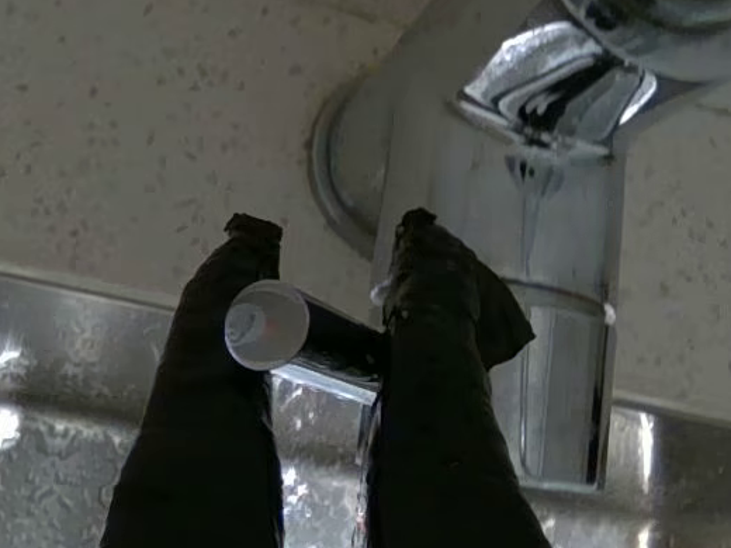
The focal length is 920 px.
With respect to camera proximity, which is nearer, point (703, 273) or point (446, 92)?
point (446, 92)

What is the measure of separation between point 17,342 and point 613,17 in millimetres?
210

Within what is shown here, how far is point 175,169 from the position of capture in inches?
8.73

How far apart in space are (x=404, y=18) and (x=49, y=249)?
106 millimetres

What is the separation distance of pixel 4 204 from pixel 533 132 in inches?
4.86

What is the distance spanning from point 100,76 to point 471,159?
4.18 inches

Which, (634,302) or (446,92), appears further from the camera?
(634,302)

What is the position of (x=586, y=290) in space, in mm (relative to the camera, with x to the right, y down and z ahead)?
(36, 3, 161)

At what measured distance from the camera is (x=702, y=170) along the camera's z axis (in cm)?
26.6

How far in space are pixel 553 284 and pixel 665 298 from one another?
114 millimetres

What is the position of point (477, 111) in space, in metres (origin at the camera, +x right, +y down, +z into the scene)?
(0.017, -0.026, 0.155)

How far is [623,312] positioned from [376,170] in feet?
0.278

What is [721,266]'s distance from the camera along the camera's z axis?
0.266 meters

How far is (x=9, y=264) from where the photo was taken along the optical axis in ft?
0.681

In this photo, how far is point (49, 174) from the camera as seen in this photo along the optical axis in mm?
213

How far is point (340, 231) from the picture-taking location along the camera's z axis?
0.749ft

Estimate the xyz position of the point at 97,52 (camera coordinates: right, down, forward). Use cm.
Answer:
(-6.5, -5.4, 22.0)

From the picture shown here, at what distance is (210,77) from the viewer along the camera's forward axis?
22.7 cm

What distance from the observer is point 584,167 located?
0.159 metres

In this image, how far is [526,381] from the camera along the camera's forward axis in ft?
0.508
